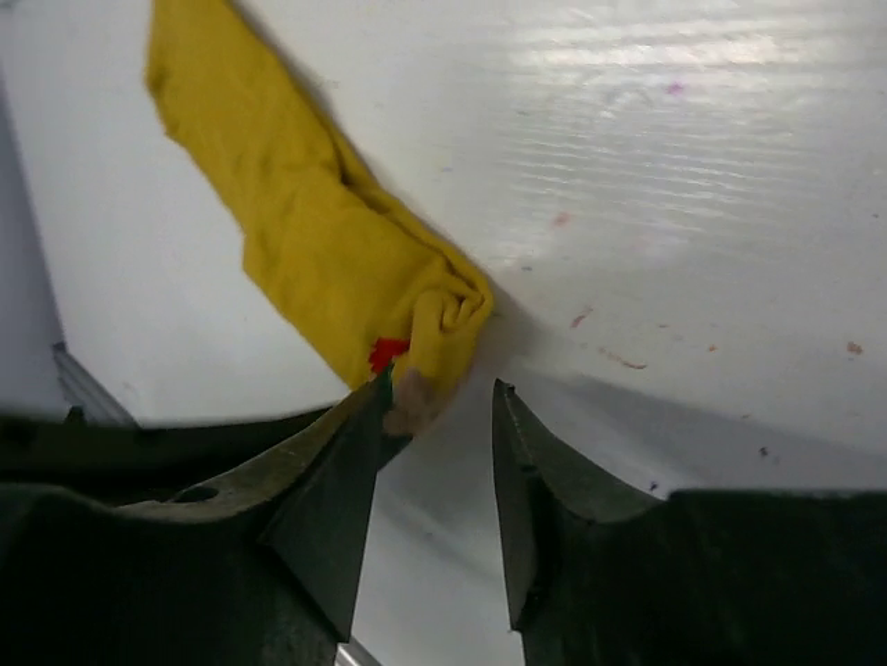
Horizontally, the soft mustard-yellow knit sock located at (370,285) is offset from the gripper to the left.
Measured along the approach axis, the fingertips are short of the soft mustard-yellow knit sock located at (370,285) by 5.2 centimetres.
